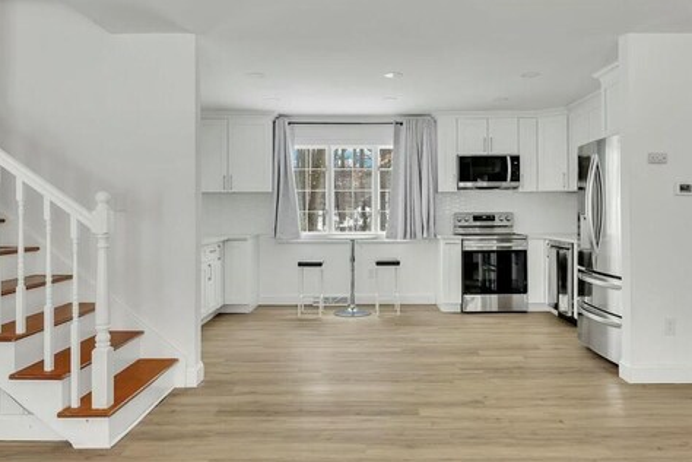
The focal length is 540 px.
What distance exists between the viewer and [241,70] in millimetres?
4687

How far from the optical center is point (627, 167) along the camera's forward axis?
3744 millimetres

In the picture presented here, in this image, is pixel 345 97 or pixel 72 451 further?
pixel 345 97

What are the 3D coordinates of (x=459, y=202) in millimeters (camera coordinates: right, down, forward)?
(1488, -378, 6997)

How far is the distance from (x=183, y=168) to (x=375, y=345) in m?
2.33

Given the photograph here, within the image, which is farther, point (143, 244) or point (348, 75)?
point (348, 75)

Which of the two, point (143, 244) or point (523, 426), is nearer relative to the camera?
point (523, 426)

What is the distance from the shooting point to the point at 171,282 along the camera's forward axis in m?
3.77

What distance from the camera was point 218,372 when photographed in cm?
415

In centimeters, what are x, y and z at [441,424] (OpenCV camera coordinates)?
(54, 109, 308)

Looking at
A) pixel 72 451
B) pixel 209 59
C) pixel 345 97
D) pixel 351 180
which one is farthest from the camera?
pixel 351 180

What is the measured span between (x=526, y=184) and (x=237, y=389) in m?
4.46

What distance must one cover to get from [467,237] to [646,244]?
2761 millimetres

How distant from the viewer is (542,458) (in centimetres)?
265

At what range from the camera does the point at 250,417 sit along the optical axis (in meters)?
3.24

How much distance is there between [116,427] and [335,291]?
4.21m

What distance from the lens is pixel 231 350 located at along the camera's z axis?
481 centimetres

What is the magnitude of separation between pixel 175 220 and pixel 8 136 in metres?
1.22

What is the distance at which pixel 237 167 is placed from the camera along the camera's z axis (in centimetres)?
671

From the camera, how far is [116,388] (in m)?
3.15

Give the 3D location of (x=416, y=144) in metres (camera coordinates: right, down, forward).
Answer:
(0.90, -1.11, 6.77)

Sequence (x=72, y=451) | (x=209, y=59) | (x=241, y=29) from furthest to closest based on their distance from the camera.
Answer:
1. (x=209, y=59)
2. (x=241, y=29)
3. (x=72, y=451)

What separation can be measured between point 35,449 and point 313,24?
2.88 m
